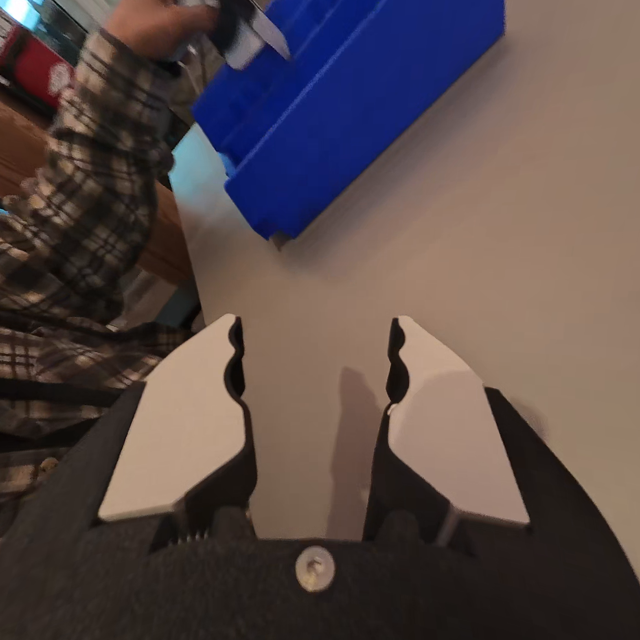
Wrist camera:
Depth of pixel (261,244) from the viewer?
41.2 cm
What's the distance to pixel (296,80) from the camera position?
44.2 cm
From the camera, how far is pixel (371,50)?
27.0 cm
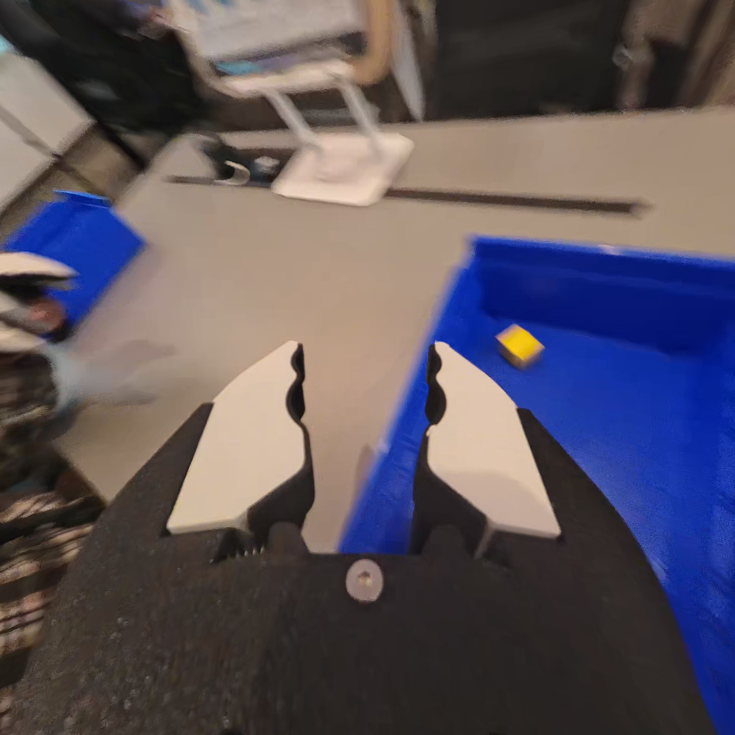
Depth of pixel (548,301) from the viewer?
29.8 cm
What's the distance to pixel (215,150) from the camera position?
64.7 cm
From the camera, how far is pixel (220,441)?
7.8 cm
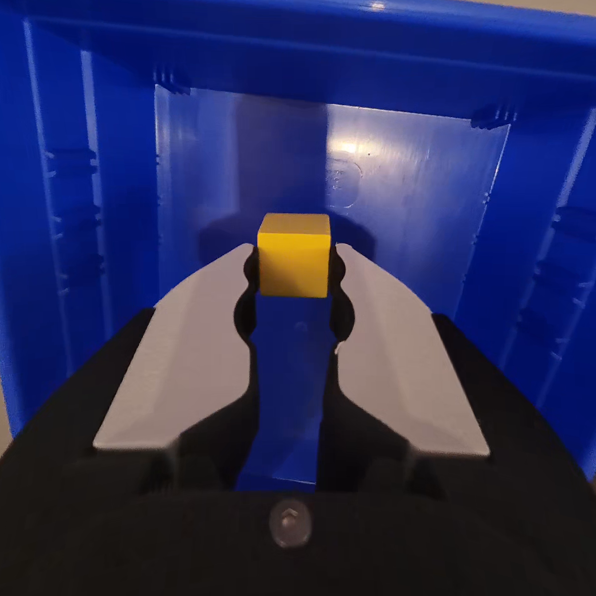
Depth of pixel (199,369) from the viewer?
7.8 cm
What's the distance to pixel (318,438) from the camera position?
26.4 cm
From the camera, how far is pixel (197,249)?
21.1 cm
